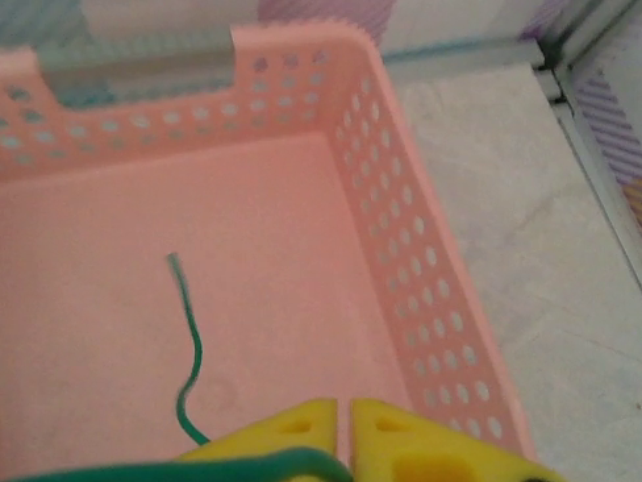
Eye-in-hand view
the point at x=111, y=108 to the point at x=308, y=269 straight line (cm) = 12.6
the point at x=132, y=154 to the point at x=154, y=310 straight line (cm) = 8.3
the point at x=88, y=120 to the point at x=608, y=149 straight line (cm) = 36.9
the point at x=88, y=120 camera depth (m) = 0.241
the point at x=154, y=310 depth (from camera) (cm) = 26.1
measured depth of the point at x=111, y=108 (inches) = 9.4
